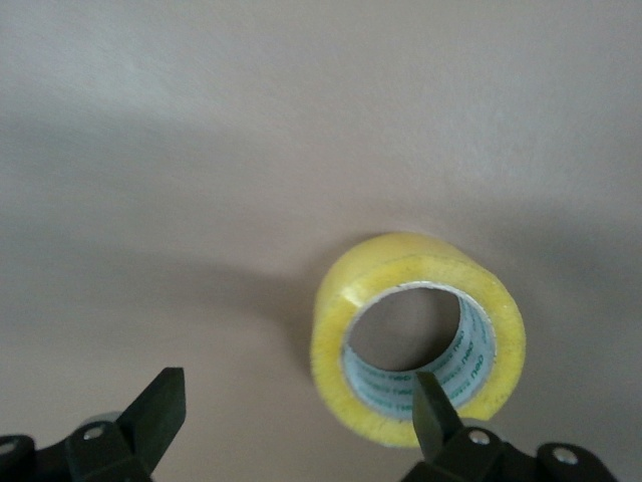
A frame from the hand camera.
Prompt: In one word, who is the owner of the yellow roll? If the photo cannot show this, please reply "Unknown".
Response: Unknown

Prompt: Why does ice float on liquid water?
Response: Ice floats because it is less dense than liquid water.

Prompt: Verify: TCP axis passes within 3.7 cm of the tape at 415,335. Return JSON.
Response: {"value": false}

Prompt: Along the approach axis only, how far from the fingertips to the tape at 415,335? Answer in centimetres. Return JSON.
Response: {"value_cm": 8.5}

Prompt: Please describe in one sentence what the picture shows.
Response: A roll of yellowish tape rests on a plain greyish surface, with two black gripper fingers visible at the bottom edge.

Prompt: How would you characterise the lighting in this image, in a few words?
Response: Dim, with soft shadows.

